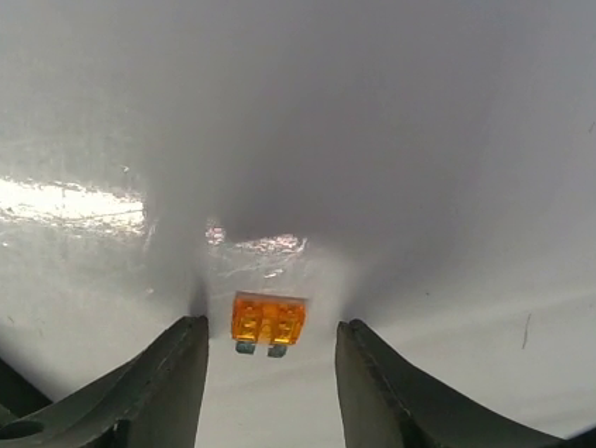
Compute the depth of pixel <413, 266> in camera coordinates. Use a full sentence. Looking through the camera, pixel <413, 266> is about 0.143m away.
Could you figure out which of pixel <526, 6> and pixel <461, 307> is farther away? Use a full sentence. Of pixel <526, 6> and pixel <461, 307>, the more distant from the viewpoint is pixel <461, 307>.
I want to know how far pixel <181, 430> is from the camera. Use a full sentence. The depth of pixel <181, 430> is 0.106m.
